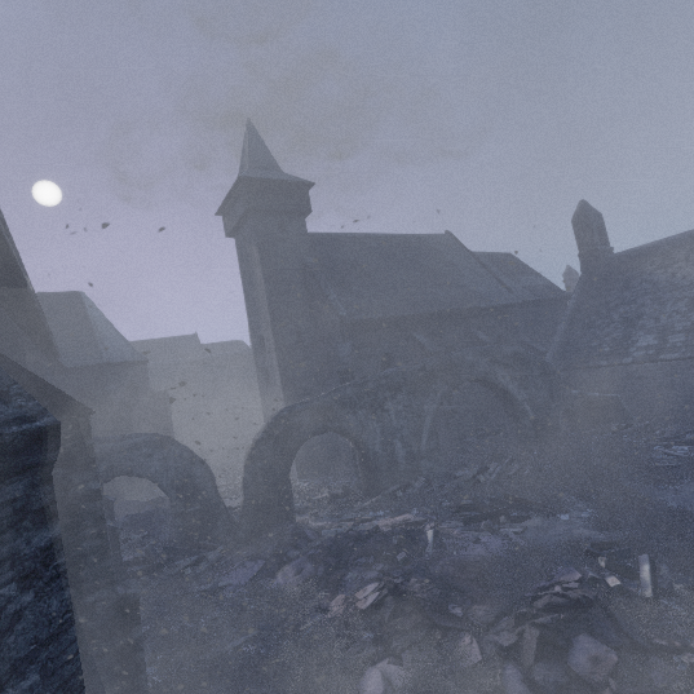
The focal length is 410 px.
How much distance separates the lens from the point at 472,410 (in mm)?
23193

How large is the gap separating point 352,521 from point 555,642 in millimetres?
8406

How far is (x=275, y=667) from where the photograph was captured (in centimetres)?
705

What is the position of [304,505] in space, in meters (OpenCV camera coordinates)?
(-1.65, 6.02, 16.03)

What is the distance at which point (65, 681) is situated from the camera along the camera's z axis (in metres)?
2.15

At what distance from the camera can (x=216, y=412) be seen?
3816 cm

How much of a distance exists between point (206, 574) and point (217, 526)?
2351mm

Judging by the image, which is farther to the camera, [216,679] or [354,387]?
[354,387]

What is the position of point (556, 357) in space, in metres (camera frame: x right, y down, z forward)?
(12.18, 0.53, 24.56)

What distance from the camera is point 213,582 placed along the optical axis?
10.8 m

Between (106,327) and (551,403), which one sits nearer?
(551,403)

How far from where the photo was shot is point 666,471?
506 inches

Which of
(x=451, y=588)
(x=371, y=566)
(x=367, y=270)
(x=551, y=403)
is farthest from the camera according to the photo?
(x=367, y=270)

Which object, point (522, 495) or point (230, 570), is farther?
point (522, 495)

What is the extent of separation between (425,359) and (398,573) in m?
9.42

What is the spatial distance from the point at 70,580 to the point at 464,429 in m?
19.6

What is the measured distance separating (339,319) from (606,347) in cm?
1451

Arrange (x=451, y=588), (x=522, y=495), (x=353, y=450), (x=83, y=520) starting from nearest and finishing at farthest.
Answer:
(x=83, y=520)
(x=451, y=588)
(x=522, y=495)
(x=353, y=450)

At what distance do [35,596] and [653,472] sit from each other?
15.1 metres

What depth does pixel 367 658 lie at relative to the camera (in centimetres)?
716

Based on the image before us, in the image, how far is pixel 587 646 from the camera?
604 centimetres

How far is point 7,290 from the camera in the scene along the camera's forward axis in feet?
20.4

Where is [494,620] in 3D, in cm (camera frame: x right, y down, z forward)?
(241, 448, 710)
